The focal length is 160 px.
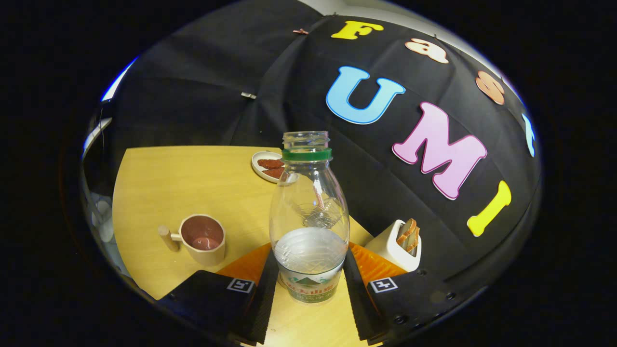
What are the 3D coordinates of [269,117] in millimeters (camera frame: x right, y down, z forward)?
(-268, -445, 891)

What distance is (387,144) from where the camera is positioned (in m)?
0.55

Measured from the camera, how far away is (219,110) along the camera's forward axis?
31.86 inches

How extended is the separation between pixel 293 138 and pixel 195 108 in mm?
1067

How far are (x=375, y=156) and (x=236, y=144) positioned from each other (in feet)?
3.04

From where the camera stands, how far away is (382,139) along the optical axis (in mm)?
559

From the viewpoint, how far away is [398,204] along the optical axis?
1.825 feet

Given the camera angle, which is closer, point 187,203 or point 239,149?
point 187,203

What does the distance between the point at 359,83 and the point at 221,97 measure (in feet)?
2.72

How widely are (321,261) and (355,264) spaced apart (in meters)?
0.03

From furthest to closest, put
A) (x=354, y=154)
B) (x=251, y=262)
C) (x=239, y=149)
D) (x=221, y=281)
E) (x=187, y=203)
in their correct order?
(x=239, y=149) > (x=354, y=154) > (x=187, y=203) > (x=251, y=262) > (x=221, y=281)

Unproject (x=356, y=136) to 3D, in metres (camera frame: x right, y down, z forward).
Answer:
(0.184, -0.211, 0.621)

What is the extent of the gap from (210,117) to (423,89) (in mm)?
1196

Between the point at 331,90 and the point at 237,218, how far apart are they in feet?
2.40

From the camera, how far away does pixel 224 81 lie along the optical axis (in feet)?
2.25

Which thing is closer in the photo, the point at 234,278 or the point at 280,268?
the point at 234,278

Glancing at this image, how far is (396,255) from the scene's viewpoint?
258mm

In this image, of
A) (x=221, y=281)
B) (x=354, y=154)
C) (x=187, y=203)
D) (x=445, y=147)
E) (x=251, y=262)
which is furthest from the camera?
(x=354, y=154)

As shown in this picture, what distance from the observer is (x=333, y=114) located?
2.183 ft

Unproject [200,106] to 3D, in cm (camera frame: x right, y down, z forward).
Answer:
(-71.2, -53.6, 70.2)

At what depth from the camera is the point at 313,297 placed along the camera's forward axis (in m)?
0.10

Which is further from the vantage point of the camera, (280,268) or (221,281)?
(280,268)

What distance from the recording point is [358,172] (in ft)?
2.10
